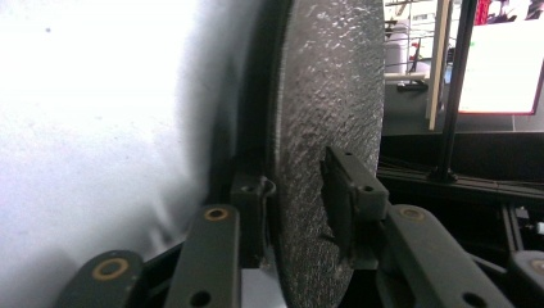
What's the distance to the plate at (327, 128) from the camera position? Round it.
7 inches
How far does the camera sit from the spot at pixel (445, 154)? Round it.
49 inches
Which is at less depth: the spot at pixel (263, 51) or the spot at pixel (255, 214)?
the spot at pixel (255, 214)
